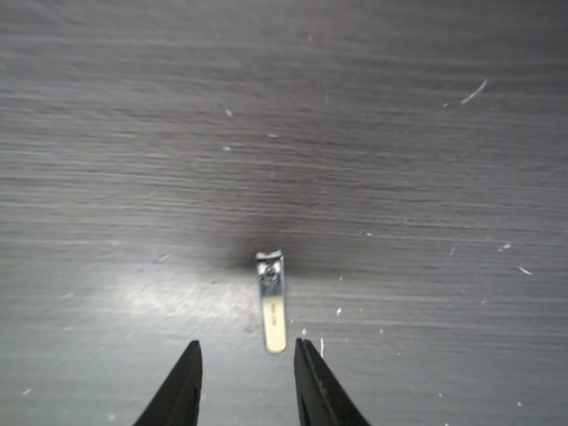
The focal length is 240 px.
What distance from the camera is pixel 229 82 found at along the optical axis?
0.101 metres

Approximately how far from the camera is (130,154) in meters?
0.102

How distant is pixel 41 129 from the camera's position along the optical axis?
9.6cm

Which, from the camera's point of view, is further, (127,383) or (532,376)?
(532,376)

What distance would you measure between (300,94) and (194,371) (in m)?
0.109

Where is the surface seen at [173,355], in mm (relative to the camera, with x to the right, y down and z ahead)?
(-62, 74, 126)

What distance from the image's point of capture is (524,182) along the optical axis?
0.125 m

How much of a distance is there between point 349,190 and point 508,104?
0.076m

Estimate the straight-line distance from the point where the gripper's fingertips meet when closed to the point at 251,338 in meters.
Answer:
0.037

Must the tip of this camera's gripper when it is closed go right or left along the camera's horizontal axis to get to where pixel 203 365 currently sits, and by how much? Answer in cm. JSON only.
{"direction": "left", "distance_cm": 3.6}

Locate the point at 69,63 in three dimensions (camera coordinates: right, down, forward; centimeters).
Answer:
(-9.1, -5.9, 9.2)

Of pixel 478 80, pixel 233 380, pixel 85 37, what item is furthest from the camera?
pixel 233 380

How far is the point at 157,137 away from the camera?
102 mm

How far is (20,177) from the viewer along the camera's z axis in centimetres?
9.9

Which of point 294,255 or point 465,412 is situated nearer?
point 294,255

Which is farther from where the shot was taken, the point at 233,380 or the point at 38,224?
the point at 233,380

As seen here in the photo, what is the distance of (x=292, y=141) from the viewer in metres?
0.109

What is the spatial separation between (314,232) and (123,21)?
119 millimetres

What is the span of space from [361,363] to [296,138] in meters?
0.120

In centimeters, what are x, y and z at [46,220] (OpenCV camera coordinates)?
(-11.6, 0.4, 10.4)

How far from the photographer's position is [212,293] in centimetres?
12.1

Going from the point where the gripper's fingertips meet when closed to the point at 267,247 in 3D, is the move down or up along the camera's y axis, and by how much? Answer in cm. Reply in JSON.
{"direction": "up", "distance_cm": 3.5}

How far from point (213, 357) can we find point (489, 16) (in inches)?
7.68

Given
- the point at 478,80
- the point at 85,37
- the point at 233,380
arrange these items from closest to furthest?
1. the point at 85,37
2. the point at 478,80
3. the point at 233,380

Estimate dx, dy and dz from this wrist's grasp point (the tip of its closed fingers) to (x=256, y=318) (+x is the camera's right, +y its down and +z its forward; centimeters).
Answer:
(-0.5, 0.1, 3.2)

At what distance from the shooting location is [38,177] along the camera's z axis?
0.326ft
